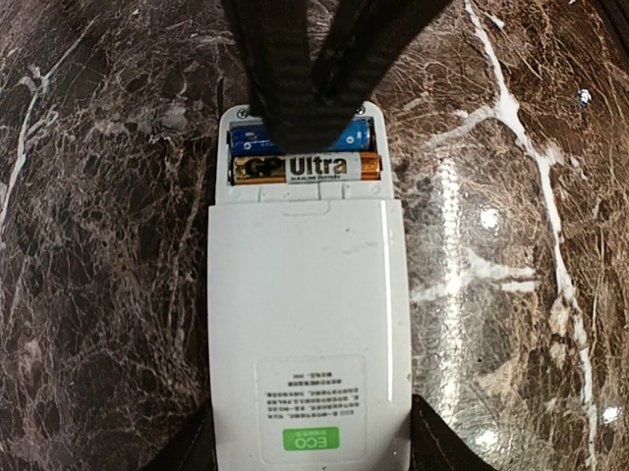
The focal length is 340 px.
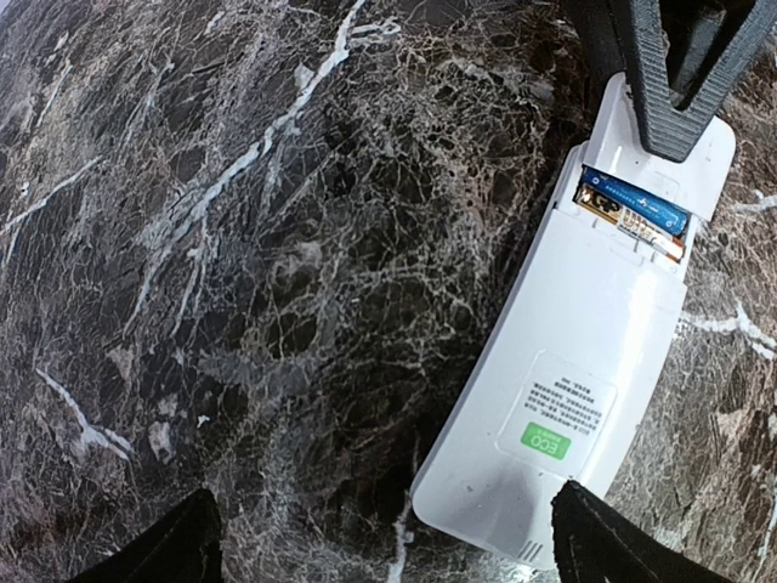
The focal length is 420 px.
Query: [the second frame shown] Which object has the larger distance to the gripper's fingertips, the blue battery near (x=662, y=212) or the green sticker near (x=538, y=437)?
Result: blue battery
